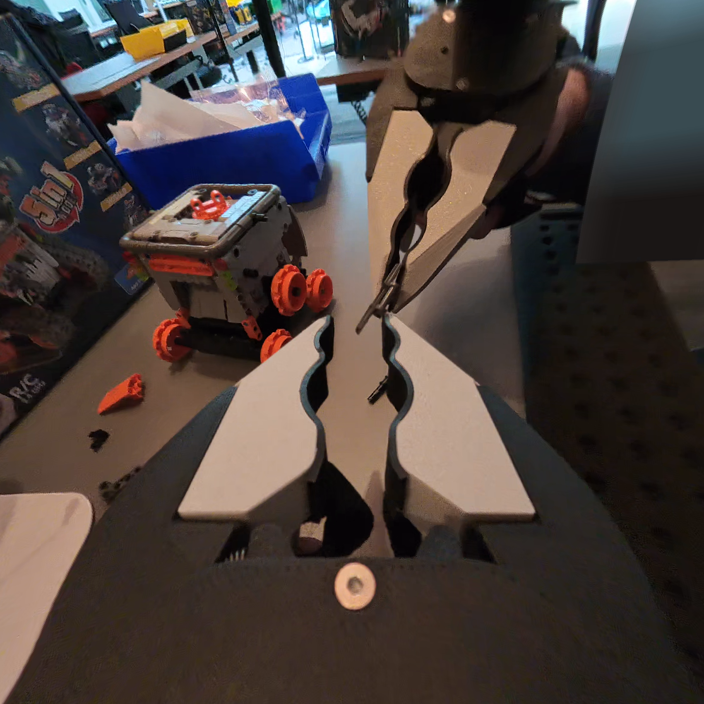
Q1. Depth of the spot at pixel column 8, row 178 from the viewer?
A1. ~0.287 m

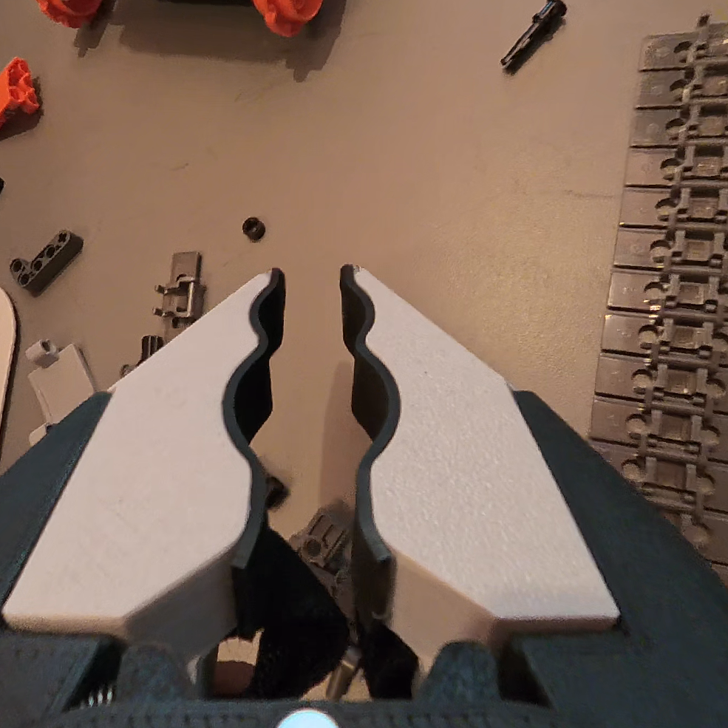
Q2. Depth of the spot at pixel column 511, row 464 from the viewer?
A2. ~0.084 m

